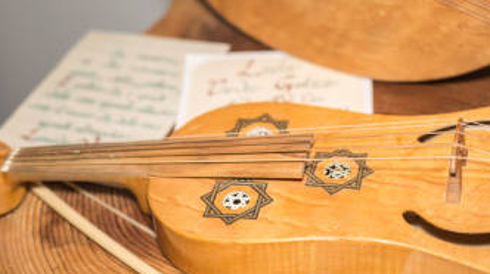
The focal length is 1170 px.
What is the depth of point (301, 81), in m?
1.118
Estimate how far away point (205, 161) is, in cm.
93.6
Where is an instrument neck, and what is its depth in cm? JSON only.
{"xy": [163, 161], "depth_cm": 93.8}
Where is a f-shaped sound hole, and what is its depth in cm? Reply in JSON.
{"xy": [456, 236], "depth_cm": 90.1}
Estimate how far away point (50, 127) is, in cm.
111.6
